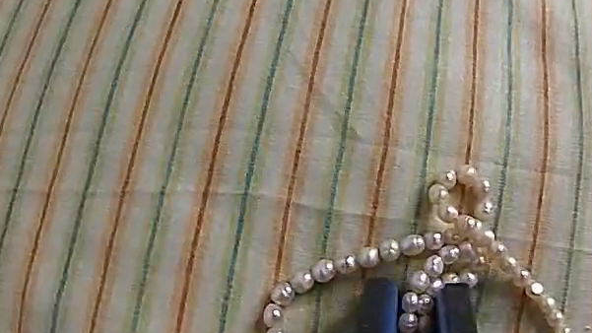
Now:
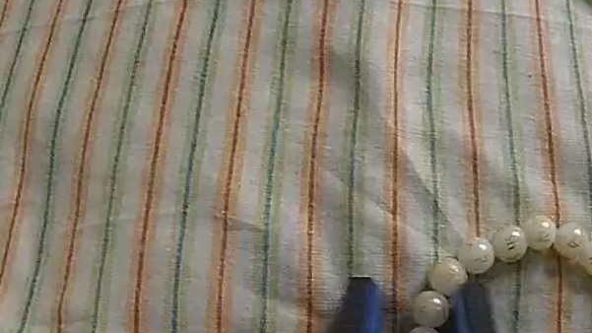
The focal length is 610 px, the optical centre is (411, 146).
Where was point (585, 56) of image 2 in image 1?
out of view
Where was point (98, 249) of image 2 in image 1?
out of view
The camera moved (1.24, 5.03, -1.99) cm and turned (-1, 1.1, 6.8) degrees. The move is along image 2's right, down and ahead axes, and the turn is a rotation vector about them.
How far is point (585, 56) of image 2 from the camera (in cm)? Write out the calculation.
In image 1: out of view, so can't triangulate
Depth ≈ 15.0 cm
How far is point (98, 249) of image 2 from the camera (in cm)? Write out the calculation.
In image 1: out of view, so can't triangulate
Depth ≈ 12.0 cm
